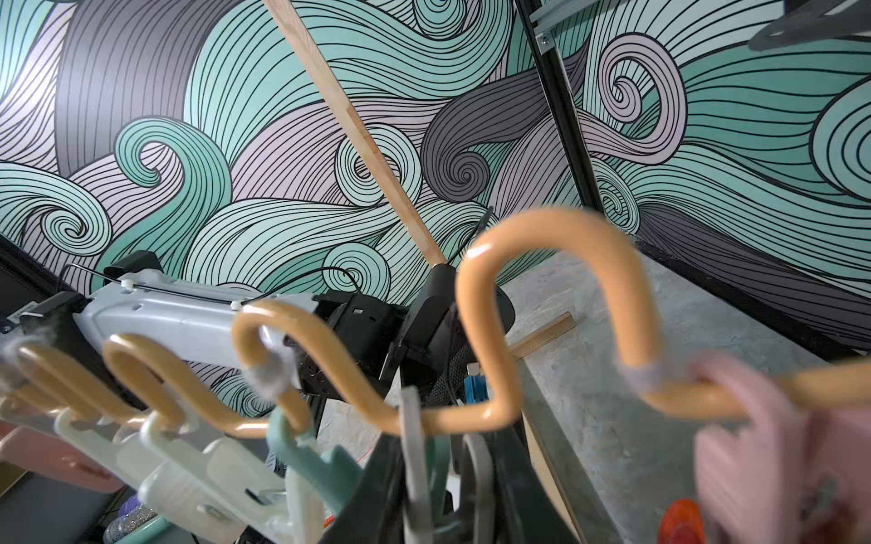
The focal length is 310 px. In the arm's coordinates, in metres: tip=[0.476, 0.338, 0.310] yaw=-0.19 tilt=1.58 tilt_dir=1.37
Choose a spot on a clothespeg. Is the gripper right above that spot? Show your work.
Clothespeg: at (414, 453)
Going straight down, the gripper lands at: (444, 443)
Gap right in the picture: about 0.003 m
Gap up in the picture: about -0.017 m
Picture right, in the arm's axes = (cos(yaw), sin(yaw)) = (cos(-0.19), sin(-0.19)) = (0.982, -0.189)
Picture up, in the arm's axes = (-sin(yaw), cos(yaw)) = (0.189, 0.982)
Move = gap right * picture right + gap up * picture up = 0.003 * (0.982, -0.189) + (-0.017) * (0.189, 0.982) = (0.000, -0.017) m
Target = tip + move = (0.476, 0.338) + (0.000, -0.017) = (0.476, 0.321) m
Length of the move = sqrt(0.000^2 + (-0.017)^2) = 0.017 m
Lined up (within 0.02 m)? 0.017 < 0.02, so yes
